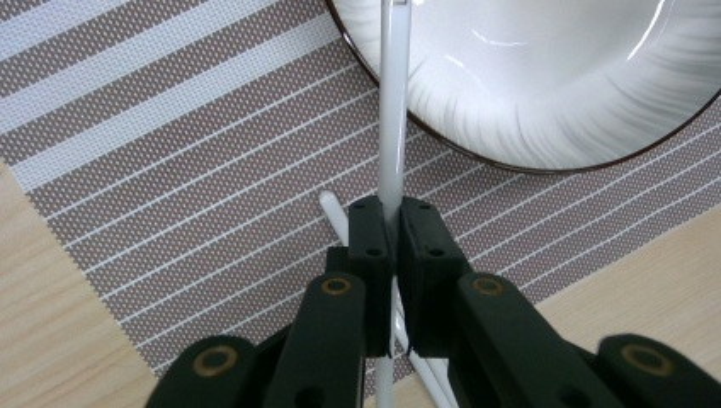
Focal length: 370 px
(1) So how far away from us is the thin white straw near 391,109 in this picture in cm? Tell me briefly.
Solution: It's about 8.2 cm away.
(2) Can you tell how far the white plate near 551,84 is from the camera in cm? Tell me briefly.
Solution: About 15.8 cm from the camera.
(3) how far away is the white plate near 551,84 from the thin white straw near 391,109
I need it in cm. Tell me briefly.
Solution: About 11.2 cm, straight-line.
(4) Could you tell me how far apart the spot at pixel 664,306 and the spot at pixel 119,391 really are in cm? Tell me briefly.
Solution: It's about 26.9 cm.
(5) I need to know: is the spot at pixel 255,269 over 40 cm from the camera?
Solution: no
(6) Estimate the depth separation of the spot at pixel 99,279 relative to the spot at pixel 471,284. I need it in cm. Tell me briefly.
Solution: Close to 8.1 cm.
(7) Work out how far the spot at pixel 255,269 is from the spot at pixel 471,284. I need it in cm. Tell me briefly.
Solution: Looks like 11.2 cm.
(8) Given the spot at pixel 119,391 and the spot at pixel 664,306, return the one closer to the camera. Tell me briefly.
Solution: The spot at pixel 119,391, I think.
